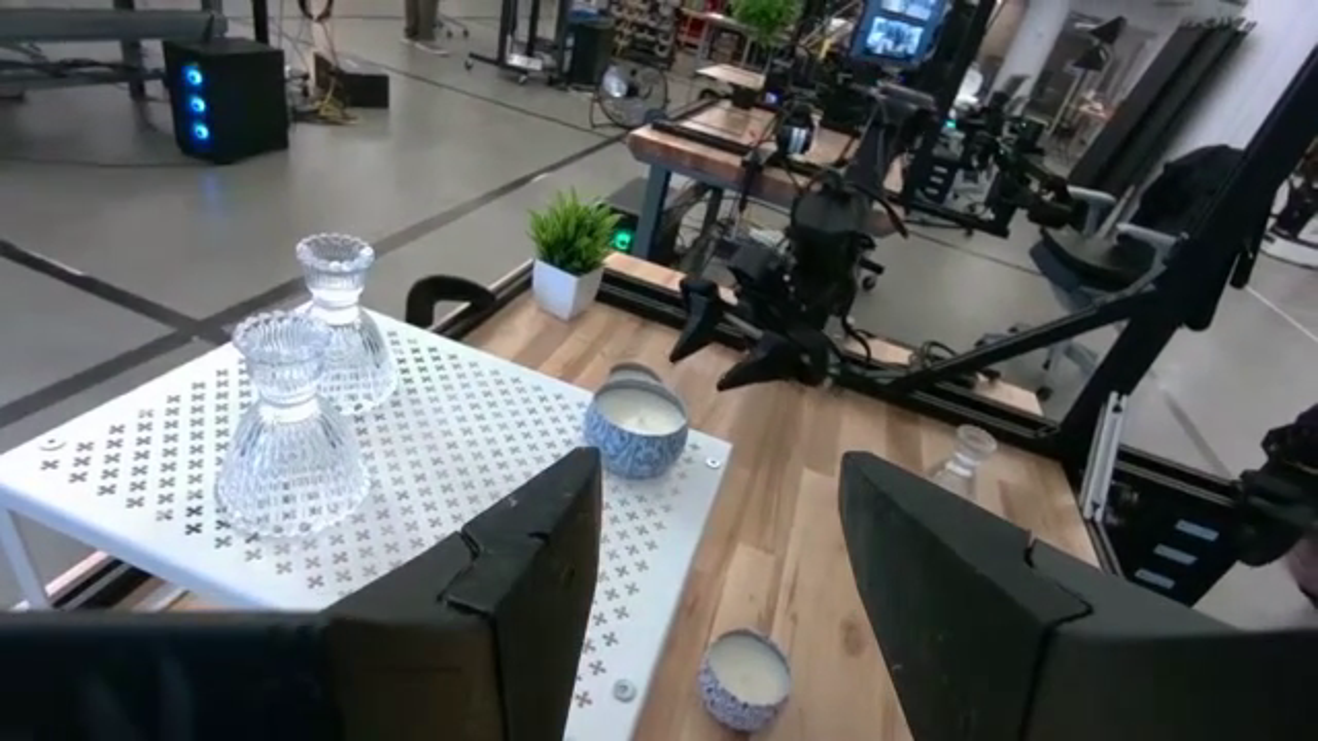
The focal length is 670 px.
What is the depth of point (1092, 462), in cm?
78.4
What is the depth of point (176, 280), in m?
2.266
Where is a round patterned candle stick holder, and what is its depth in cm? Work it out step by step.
Position in the image: (639, 429)
Opposite edges: (599, 390), (672, 463)
Span in the image = sqrt((672 - 599)^2 + (463 - 390)^2) = 103 px
True span: about 6.2 cm
Distance = focal length * true span / span in the image = 670 * 6.2 / 103 = 40.3 cm
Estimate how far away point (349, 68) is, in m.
4.257
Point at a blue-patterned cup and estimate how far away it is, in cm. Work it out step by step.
Position in the image: (744, 667)
Opposite edges: (705, 655), (782, 706)
Span in the image = sqrt((782 - 705)^2 + (706 - 655)^2) = 92 px
True span: about 5.9 cm
Distance = focal length * true span / span in the image = 670 * 5.9 / 92 = 43.0 cm
